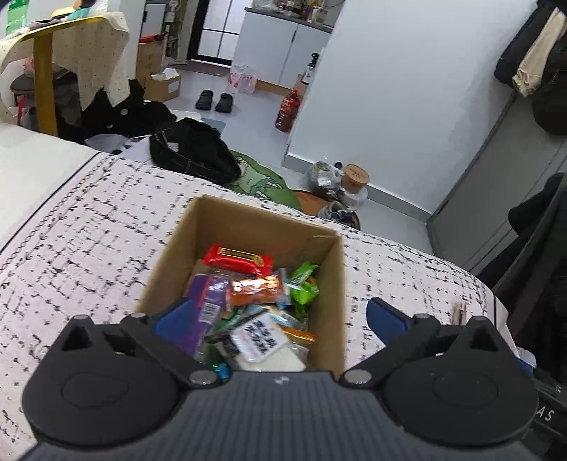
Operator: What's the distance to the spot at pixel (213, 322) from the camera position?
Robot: The spot at pixel (213, 322) sits about 8.7 inches away.
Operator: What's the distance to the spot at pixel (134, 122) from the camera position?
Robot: The spot at pixel (134, 122) sits about 42.0 inches away.
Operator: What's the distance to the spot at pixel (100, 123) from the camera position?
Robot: The spot at pixel (100, 123) sits about 37.8 inches away.
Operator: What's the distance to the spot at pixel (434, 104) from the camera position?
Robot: The spot at pixel (434, 104) sits about 37.3 inches away.
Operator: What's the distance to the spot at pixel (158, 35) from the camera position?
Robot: The spot at pixel (158, 35) sits about 47.5 inches away.
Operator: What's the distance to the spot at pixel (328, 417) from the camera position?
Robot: The spot at pixel (328, 417) sits about 1.8 inches away.
